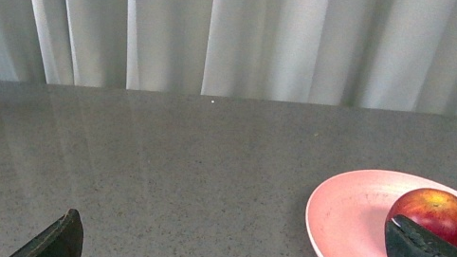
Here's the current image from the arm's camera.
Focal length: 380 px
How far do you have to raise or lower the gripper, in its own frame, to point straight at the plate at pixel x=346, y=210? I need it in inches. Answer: Shift 8.9 inches down.
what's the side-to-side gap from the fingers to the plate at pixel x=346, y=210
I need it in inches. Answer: Something like 6.9 inches to the right.
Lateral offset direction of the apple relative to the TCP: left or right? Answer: Easy: right.
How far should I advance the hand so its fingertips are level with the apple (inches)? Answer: Looks like 7.9 inches.
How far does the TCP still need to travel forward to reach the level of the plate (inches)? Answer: 11.0 inches or so.
